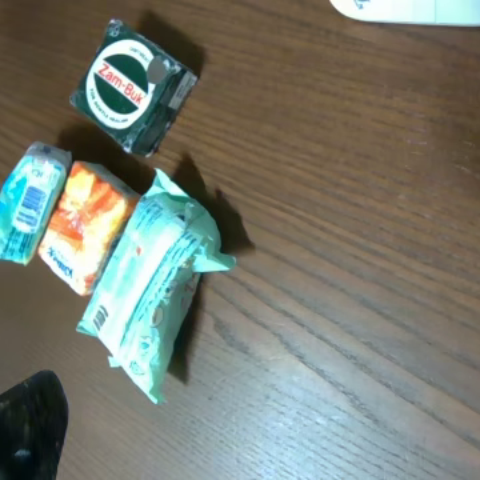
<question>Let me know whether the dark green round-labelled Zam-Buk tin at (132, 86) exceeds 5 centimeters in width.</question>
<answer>Yes.</answer>
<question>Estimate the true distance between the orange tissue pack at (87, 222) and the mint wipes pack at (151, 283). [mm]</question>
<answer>65 millimeters.</answer>
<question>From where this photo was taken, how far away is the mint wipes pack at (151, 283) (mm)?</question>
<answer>247 millimeters.</answer>
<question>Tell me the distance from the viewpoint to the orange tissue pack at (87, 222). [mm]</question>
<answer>272 millimeters.</answer>
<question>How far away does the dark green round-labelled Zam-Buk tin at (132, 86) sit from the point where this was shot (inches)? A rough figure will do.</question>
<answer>11 inches.</answer>
